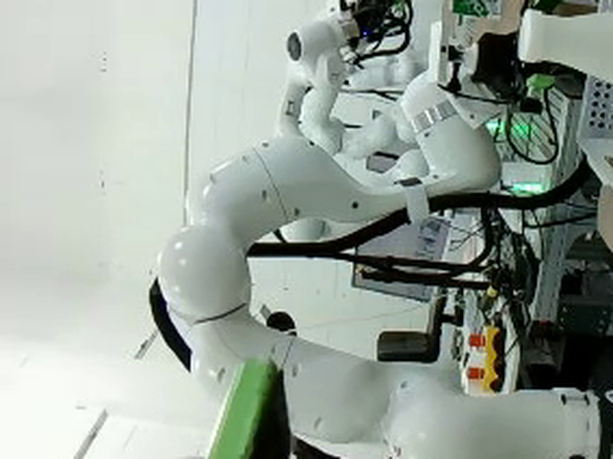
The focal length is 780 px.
Roughly how far is the spot at (187, 436) from the spot at (81, 141) in the actual scene? Use m.
1.80 m.

Is the spot at (81, 141) more distant from the camera than 7.9 m?
No.

From the camera's point of view, is the spot at (187, 436) or the spot at (200, 29) farther away?
The spot at (200, 29).

Who is nearer to the camera, the spot at (436, 382) or the spot at (111, 29)?
The spot at (436, 382).

How far away from the viewer does the spot at (7, 124) sit? Use m.
4.33 m.

How far is the spot at (59, 128) from me, looking through this camera? Use m.
4.33 m.

